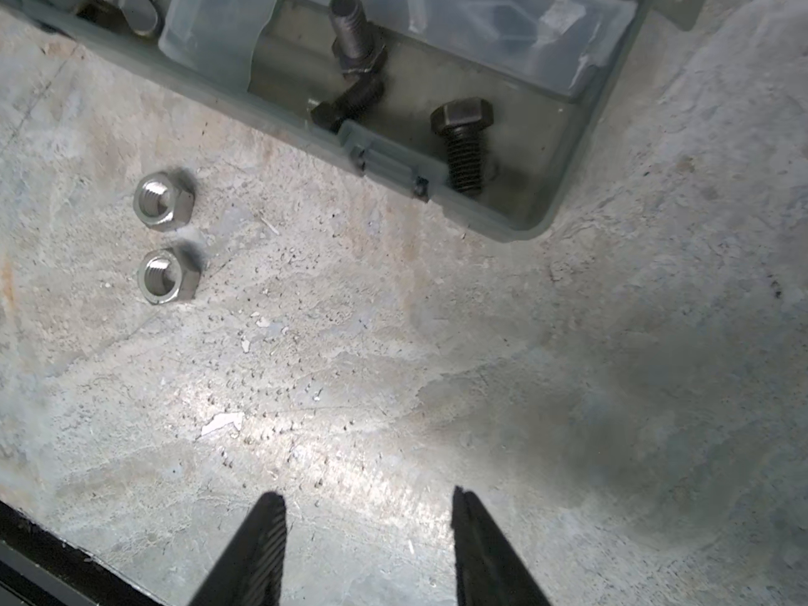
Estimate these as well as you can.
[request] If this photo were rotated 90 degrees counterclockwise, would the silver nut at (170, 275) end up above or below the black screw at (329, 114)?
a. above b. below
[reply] b
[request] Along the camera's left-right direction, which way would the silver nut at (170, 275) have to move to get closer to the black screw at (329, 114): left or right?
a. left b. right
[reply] b
